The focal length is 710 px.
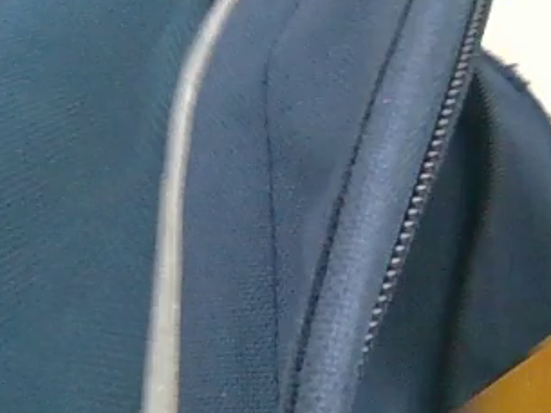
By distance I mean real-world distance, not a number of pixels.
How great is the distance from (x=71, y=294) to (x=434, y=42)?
130mm

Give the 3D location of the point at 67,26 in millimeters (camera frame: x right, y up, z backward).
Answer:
(-64, 56, -222)

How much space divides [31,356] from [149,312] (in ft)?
0.10

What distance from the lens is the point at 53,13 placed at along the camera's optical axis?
22.3 cm

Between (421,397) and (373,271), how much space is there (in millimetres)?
131

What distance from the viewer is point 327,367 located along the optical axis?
7.1cm

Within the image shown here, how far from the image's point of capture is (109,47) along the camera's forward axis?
0.22 m

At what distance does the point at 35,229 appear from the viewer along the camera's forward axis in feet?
0.63

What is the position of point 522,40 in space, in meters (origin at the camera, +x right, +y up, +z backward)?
(0.132, 0.089, -0.376)

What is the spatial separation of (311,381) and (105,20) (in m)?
0.18

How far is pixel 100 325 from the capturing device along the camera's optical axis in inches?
7.05

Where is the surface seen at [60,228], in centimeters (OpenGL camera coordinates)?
(-5.9, -0.6, -19.4)

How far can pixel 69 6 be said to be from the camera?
0.741ft

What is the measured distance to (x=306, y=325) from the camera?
0.241ft

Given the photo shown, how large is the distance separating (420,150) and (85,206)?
0.14 m

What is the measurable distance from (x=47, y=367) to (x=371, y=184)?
4.91 inches

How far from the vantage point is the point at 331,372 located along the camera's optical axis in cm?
7.1

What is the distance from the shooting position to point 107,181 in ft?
0.65
